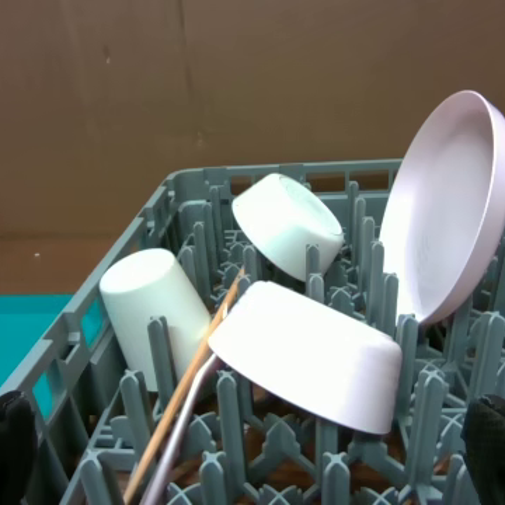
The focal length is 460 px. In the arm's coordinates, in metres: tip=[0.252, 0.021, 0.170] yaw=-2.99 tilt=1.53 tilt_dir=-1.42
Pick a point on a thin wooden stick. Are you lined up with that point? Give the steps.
Thin wooden stick: at (139, 476)
Spot straight below the gripper: below the picture
Error right in the picture ≈ -0.067 m
Error up in the picture ≈ 0.090 m
Picture right, in the arm's axes = (cos(yaw), sin(yaw)) = (cos(-2.99), sin(-2.99)) = (-0.989, -0.151)
Picture up, in the arm's axes = (-sin(yaw), cos(yaw)) = (0.151, -0.989)
Move = error right · picture right + error up · picture up = -0.067 · (-0.989, -0.151) + 0.090 · (0.151, -0.989) = (0.080, -0.079) m
Goal = tip + move = (0.252, 0.021) + (0.080, -0.079) = (0.332, -0.058) m
Length of the move = √(0.080² + (-0.079)²) = 0.112 m
Lined up (within 0.02 m)? 0.112 ≥ 0.02, so no
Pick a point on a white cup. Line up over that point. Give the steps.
White cup: at (146, 286)
Spot straight below the gripper: below the picture
Error right in the picture ≈ -0.074 m
Error up in the picture ≈ 0.188 m
Picture right, in the arm's axes = (cos(yaw), sin(yaw)) = (cos(-2.99), sin(-2.99)) = (-0.989, -0.151)
Picture up, in the arm's axes = (-sin(yaw), cos(yaw)) = (0.151, -0.989)
Move = error right · picture right + error up · picture up = -0.074 · (-0.989, -0.151) + 0.188 · (0.151, -0.989) = (0.102, -0.175) m
Goal = tip + move = (0.252, 0.021) + (0.102, -0.175) = (0.354, -0.154) m
Length of the move = √(0.102² + (-0.175)²) = 0.203 m
Lined up already (within 0.02 m)? 0.203 ≥ 0.02, so no
